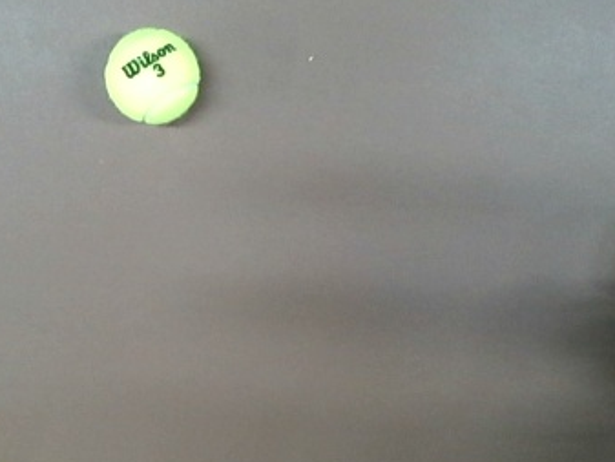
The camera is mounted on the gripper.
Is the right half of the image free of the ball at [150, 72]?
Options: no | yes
yes

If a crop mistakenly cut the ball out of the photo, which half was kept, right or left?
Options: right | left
right

